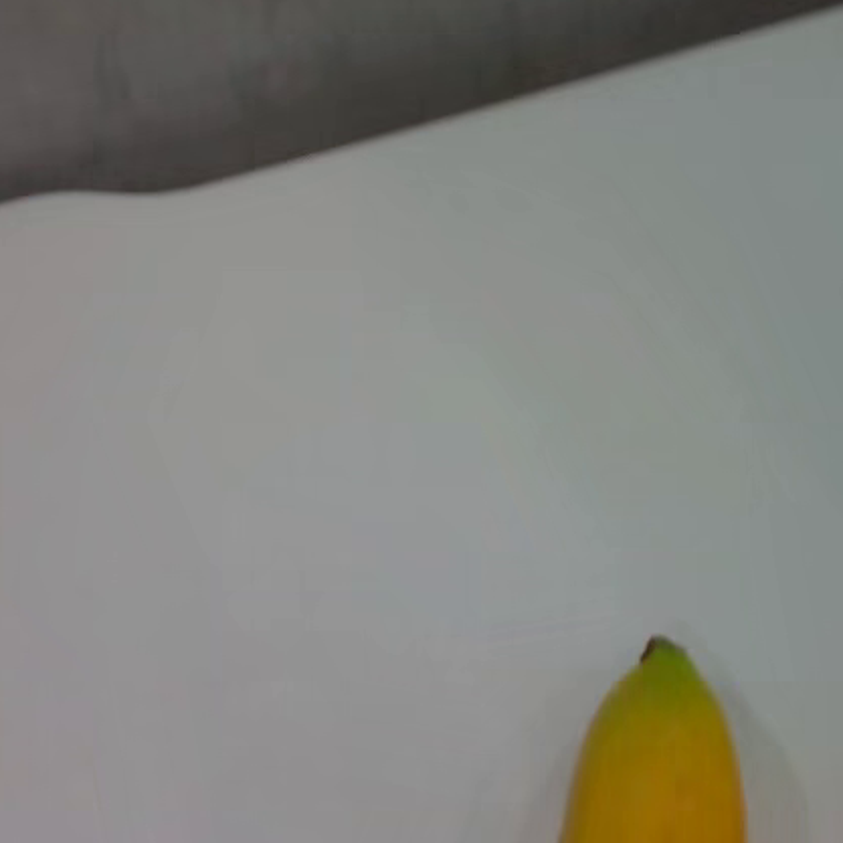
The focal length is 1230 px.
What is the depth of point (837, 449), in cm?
33.3
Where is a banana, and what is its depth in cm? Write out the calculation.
Location: (653, 805)
Opposite edges: (581, 756), (734, 756)
Apparent size = 734 - 581 = 153 px
Physical size ≈ 3.0 cm
Depth = focal length * physical size / apparent size = 1230 * 3.0 / 153 = 24.1 cm
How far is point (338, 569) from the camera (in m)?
0.320
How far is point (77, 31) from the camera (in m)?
0.450
